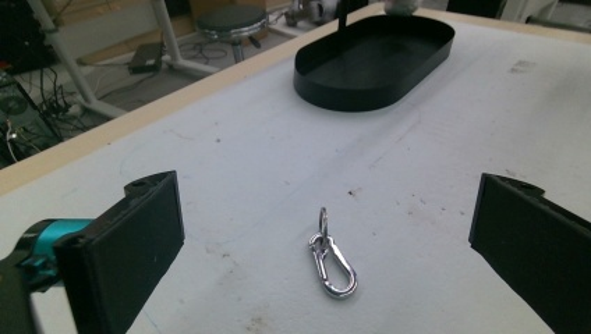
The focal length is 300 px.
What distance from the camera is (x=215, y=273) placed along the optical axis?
0.212 metres

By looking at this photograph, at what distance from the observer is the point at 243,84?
420 millimetres

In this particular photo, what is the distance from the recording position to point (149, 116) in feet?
1.326

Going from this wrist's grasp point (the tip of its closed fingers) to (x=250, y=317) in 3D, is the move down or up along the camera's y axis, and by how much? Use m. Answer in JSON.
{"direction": "down", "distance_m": 0.087}

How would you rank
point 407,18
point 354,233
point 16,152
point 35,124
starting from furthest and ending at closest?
point 35,124
point 16,152
point 407,18
point 354,233

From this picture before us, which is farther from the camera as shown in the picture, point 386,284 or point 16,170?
point 16,170

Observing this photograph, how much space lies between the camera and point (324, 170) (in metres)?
0.283

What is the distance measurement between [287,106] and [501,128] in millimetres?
235

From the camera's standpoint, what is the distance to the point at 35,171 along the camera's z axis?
1.087 ft

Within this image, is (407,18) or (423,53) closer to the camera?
(423,53)

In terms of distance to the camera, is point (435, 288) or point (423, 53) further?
point (423, 53)

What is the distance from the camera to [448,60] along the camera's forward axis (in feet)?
1.460

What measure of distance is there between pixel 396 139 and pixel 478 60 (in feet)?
0.804

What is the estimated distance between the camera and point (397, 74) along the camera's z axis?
417 mm

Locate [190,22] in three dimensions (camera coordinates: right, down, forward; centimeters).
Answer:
(-86.1, -117.5, 245.2)

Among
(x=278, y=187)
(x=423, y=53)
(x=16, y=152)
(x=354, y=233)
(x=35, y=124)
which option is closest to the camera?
(x=354, y=233)

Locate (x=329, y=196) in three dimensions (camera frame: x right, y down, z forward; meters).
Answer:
(0.029, 0.026, 0.259)

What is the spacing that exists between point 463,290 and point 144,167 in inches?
11.46

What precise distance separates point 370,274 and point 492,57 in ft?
1.351

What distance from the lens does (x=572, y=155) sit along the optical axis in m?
0.283

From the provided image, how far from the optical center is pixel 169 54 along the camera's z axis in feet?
6.898

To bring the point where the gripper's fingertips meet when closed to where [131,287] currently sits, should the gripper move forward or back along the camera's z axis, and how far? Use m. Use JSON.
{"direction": "back", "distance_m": 0.052}

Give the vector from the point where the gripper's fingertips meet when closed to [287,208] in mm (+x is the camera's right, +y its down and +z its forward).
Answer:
(-16, 27, 139)

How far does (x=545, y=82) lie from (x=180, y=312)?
0.482 m

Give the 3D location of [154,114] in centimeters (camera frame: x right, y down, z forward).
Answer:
(-19.1, -7.0, 40.6)

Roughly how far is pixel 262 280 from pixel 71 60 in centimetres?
175.6

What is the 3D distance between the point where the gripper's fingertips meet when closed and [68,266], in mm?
80
